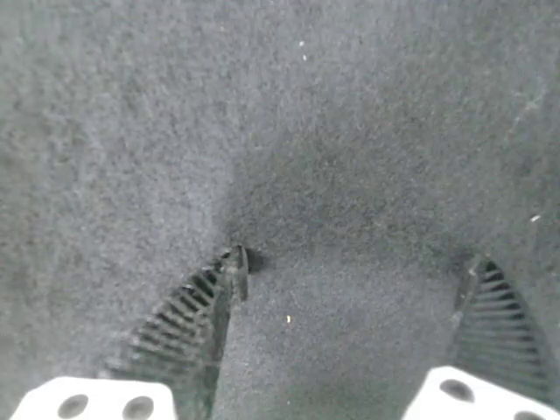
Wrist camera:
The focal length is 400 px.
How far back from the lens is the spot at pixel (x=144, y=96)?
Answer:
It's 10 cm away.
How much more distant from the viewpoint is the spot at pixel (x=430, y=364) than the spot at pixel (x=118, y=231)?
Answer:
The spot at pixel (x=430, y=364) is 2 cm farther back.
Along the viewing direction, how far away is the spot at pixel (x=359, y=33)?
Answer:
About 10 cm.
